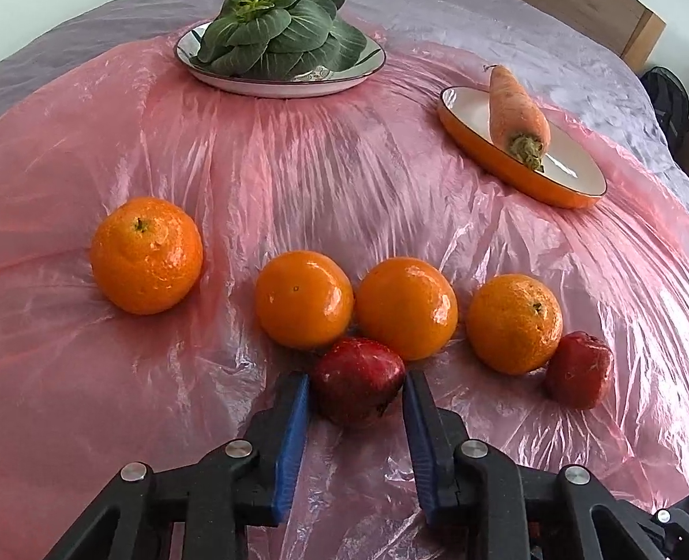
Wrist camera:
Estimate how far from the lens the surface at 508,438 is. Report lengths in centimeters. roughly 12.2 cm
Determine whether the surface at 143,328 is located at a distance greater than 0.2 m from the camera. no
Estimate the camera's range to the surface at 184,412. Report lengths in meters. roughly 0.099 m
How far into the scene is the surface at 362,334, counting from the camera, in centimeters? roughly 13.3 cm
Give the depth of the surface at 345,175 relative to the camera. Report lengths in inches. roughly 7.1 in
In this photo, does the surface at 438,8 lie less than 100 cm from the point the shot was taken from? yes
